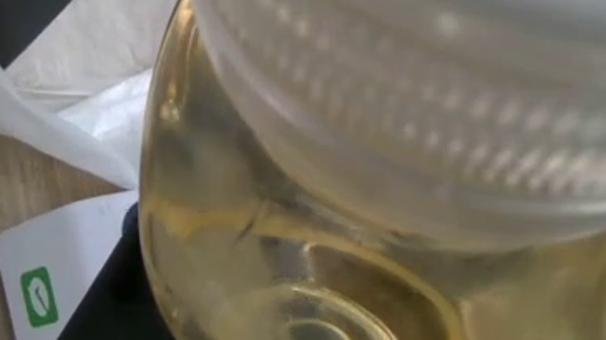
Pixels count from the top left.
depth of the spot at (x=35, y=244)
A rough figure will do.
~0.17 m

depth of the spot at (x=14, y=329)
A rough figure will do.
~0.19 m

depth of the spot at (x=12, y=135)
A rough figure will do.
~0.18 m

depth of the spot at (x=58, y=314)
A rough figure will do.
~0.17 m

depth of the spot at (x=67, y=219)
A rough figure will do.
~0.17 m

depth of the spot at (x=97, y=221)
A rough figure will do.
~0.16 m

